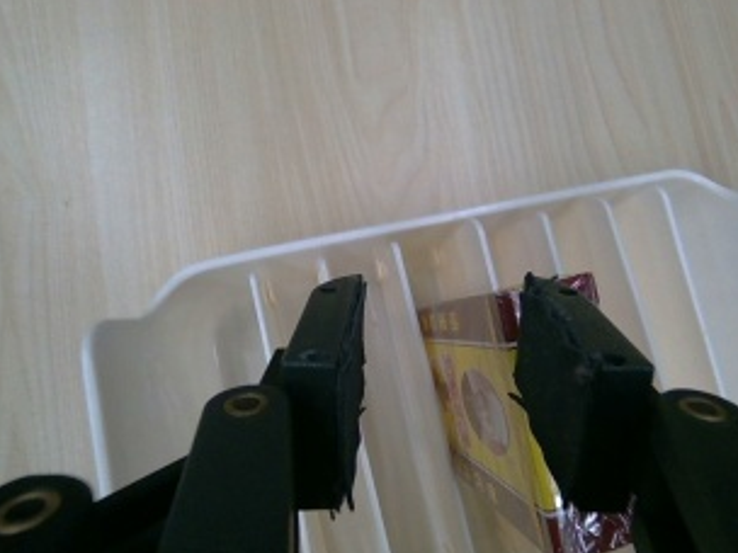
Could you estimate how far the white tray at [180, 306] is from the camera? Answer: 9.0 inches.
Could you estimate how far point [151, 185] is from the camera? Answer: 9.3 inches.
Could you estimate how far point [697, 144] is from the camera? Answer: 10.5 inches.
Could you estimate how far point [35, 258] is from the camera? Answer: 8.9 inches.
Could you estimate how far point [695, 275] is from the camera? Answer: 9.3 inches.
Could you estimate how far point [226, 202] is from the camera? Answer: 9.4 inches.
